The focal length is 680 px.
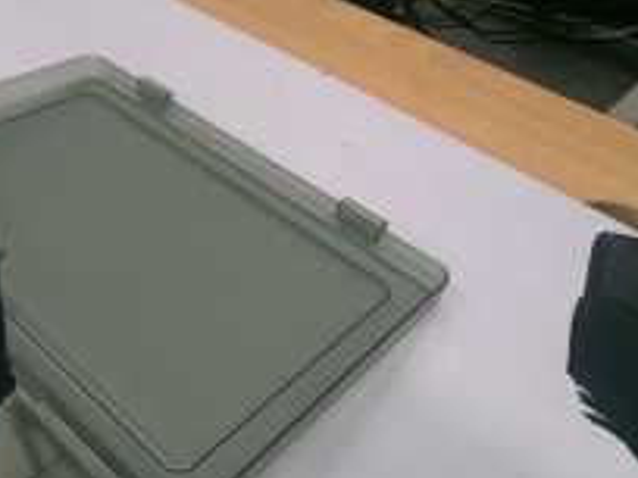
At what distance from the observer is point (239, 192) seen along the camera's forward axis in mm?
276

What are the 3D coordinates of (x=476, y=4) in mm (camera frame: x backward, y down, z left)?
(-1766, -593, -392)

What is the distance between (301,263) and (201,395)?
67 millimetres

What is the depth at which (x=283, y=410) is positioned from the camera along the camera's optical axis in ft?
0.684

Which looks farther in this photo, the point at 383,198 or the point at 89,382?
the point at 383,198

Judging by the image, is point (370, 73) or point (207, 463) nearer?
point (207, 463)

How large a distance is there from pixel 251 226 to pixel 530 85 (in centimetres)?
20.8

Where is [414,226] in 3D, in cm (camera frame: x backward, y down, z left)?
(-27.8, -0.5, -3.7)

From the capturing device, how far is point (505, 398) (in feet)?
0.753

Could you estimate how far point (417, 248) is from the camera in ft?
0.875

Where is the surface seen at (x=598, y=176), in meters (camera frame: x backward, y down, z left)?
(-0.342, -0.030, -0.131)

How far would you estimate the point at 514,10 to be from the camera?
1.752 meters

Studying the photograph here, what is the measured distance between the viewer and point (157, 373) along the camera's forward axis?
21.2 centimetres

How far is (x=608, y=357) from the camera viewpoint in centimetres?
9.3

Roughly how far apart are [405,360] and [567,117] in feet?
0.662

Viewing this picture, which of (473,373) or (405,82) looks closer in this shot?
(473,373)

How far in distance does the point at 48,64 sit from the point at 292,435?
0.760 feet

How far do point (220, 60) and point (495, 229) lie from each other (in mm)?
162

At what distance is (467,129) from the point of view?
35.8 cm

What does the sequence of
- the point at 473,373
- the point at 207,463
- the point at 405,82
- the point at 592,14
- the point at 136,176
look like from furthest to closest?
the point at 592,14 → the point at 405,82 → the point at 136,176 → the point at 473,373 → the point at 207,463

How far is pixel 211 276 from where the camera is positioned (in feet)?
0.798

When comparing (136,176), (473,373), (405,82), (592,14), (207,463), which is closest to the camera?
(207,463)

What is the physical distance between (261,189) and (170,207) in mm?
38
